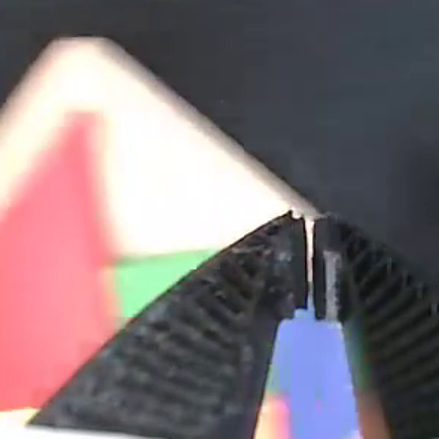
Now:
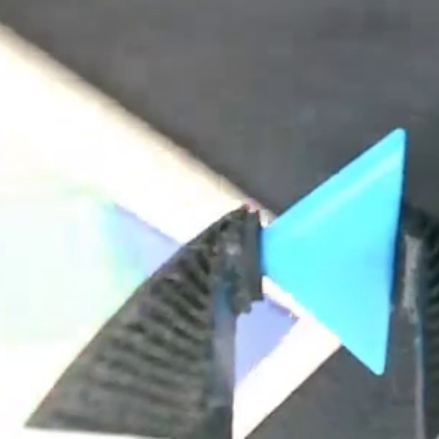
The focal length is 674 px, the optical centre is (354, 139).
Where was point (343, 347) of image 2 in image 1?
hidden
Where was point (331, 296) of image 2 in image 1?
out of view
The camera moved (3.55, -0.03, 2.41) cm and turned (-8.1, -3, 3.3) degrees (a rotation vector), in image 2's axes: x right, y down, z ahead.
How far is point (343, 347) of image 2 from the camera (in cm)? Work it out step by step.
Match in image 1: hidden, so can't triangulate
Estimated depth ≈ 16.3 cm
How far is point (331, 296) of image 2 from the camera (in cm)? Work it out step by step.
Match in image 1: out of view, so can't triangulate
Estimated depth ≈ 13.0 cm
